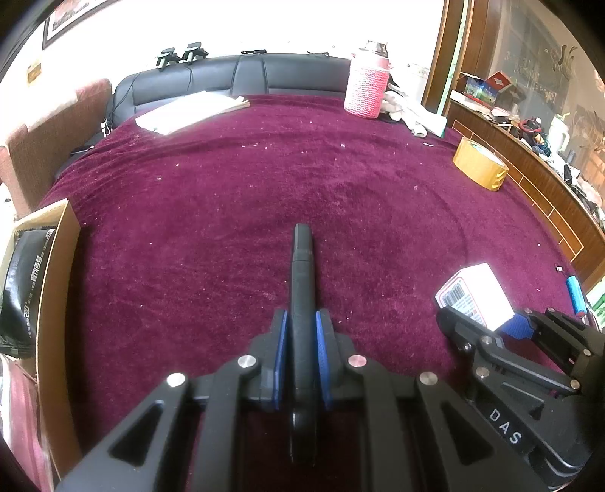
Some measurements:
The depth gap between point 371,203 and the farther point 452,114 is 78.1 cm.
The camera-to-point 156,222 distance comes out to 16.7 cm.
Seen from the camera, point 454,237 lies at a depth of 19.8 cm.
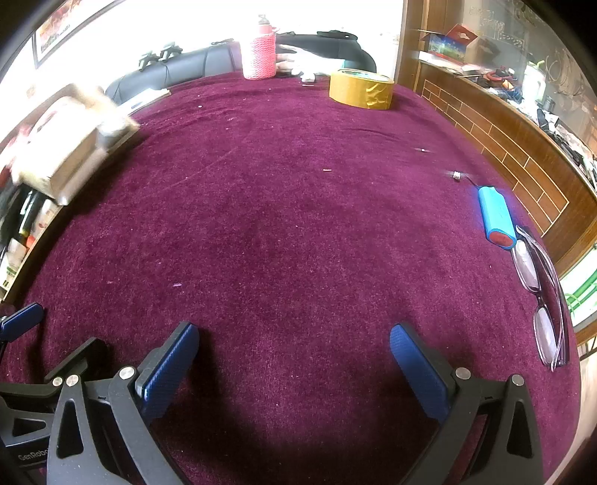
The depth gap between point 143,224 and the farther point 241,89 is 20.1 cm.
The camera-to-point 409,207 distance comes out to 17.2 cm.
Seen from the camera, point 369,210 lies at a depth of 16.8 cm.
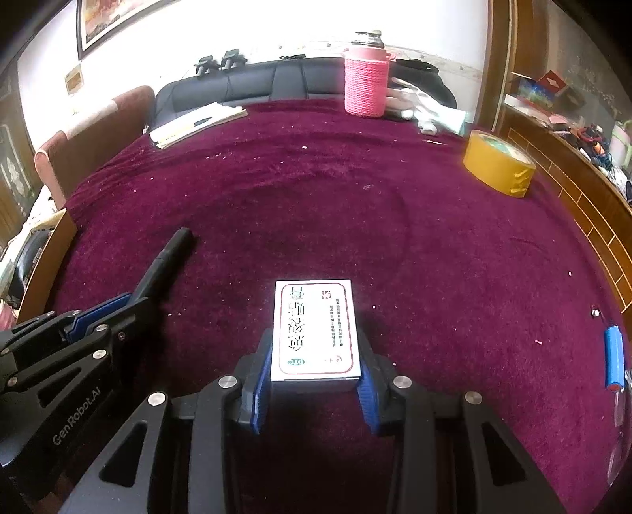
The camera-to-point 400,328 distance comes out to 13.2 cm.
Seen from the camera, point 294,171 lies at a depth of 24.1 cm.
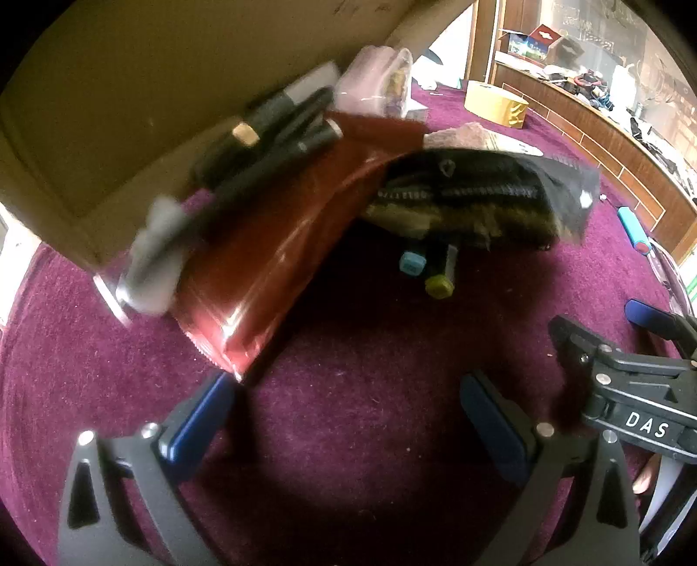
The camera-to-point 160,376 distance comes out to 10.8 cm.
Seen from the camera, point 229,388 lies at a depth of 9.9 cm.
